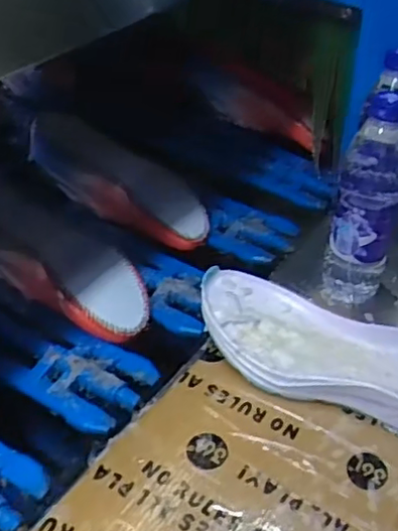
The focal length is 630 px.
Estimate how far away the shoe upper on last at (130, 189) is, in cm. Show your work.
Endpoints: (30, 134), (208, 234)
Physical size: about 25.7 cm
Apparent size = sqrt((208 - 30)^2 + (234 - 134)^2) = 204 px
Distance = focal length * physical size / apparent size = 630 * 25.7 / 204 = 79.4 cm
